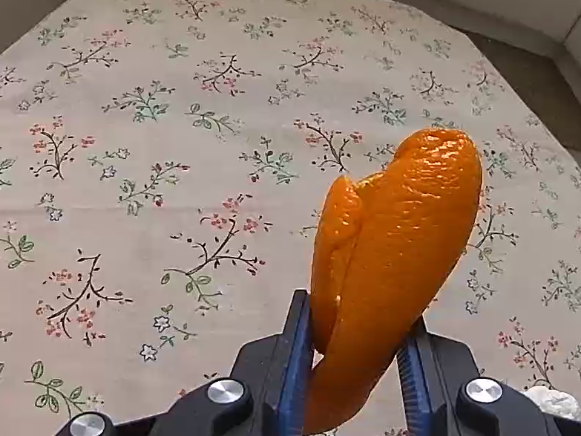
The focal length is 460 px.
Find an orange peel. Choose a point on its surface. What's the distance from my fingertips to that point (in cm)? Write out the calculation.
Where the fingertips would meet: pixel (354, 311), depth ≈ 13.1 cm
Orange peel: pixel (401, 237), depth ≈ 9.2 cm
Forward = object depth - fingertip depth = 9.2 - 13.1 = -3.9 cm
Right of the fingertips ≈ 1.0 cm
Down from the fingertips ≈ -2.6 cm
Total distance = √(forward² + right² + down²) = √((-3.9)² + 1.0² + (-2.6)²) = 4.8 cm
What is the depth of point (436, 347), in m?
0.094
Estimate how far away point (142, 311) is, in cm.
22.3
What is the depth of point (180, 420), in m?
0.066
